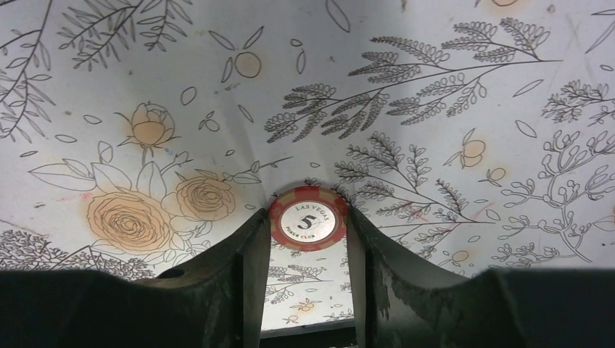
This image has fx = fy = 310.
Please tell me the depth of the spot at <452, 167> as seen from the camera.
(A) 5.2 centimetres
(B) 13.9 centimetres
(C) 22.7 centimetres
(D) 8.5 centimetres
B
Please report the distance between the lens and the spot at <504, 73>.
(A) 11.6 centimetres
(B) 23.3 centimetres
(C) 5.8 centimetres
A
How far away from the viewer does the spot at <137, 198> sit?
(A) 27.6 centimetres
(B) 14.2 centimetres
B
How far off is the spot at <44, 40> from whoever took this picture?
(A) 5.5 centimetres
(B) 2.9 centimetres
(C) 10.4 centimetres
C
